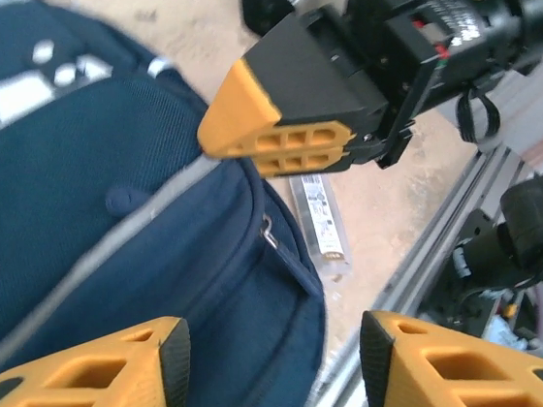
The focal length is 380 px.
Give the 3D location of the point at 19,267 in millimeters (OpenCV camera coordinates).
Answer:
(-119, 31, 177)

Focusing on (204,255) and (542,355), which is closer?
(204,255)

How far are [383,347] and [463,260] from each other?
0.403m

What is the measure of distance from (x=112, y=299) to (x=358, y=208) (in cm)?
32.3

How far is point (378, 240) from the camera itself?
0.421 meters

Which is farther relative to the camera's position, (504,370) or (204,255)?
(204,255)

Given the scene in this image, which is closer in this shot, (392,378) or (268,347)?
(392,378)

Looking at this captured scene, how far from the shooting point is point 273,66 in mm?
156

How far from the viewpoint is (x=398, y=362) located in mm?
69

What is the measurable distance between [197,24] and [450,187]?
1.360 feet

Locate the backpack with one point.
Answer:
[79, 214]

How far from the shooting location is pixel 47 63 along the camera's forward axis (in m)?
0.268

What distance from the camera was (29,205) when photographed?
193 millimetres

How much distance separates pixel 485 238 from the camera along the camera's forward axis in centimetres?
40.9

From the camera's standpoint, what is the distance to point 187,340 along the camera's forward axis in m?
0.095

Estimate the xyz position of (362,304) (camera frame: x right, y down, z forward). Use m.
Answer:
(0.088, 0.098, 0.368)

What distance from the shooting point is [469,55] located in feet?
0.534

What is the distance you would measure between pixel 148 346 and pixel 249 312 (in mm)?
92
